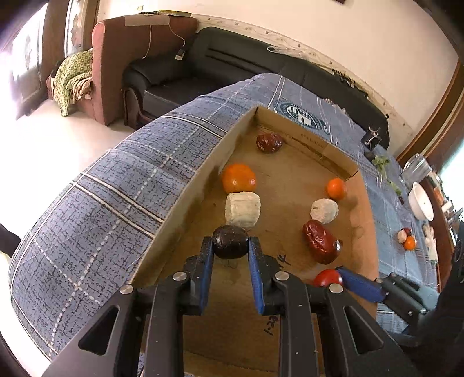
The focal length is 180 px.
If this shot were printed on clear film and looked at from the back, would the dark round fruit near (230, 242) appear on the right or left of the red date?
right
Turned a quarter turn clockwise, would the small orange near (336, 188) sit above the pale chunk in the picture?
no
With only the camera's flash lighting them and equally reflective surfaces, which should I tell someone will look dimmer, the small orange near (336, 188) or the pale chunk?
the small orange
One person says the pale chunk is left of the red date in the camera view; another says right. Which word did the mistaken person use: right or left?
right
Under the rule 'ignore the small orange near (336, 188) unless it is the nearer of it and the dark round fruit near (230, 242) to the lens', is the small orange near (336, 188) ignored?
yes
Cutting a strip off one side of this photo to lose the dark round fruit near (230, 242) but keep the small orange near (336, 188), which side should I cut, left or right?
left
